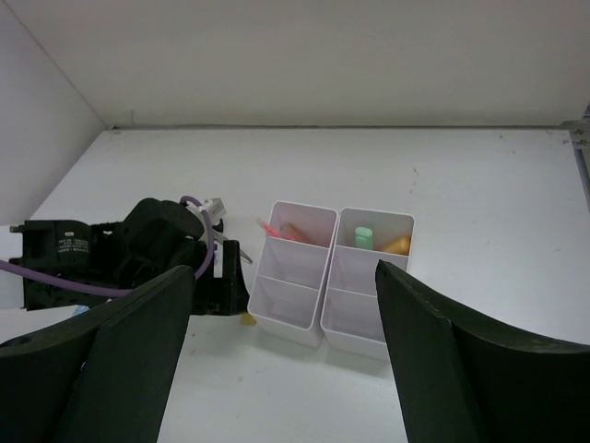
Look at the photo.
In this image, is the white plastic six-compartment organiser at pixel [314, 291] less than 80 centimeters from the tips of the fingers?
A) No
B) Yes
B)

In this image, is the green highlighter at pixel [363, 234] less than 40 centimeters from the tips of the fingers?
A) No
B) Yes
B)

